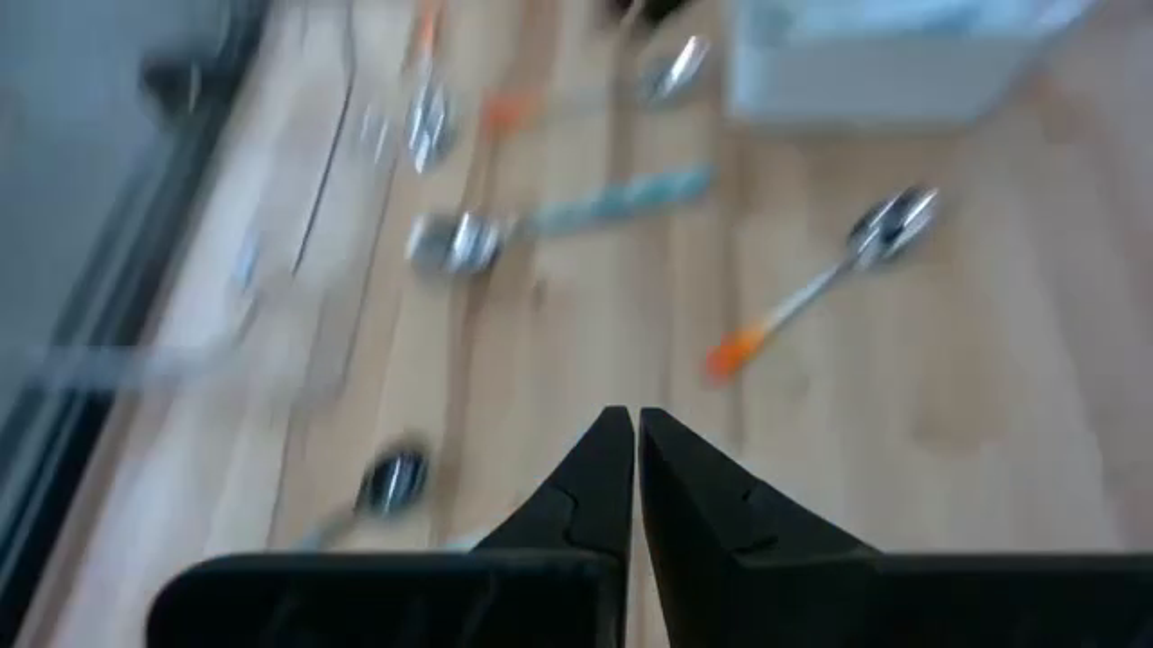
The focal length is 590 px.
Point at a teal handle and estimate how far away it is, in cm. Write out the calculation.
Position in the image: (671, 188)
Edges: (532, 231), (712, 174)
Size in the image = sqrt((712 - 532)**2 + (231 - 174)**2) = 189 px
Real size ~ 13.0 cm
Distance from the camera = focal length * real size / size in the image = 590 * 13.0 / 189 = 40.6 cm
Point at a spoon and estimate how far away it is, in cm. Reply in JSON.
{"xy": [890, 225], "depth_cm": 35.1}
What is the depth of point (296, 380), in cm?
37.1
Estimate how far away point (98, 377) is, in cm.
37.3
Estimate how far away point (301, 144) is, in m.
0.454
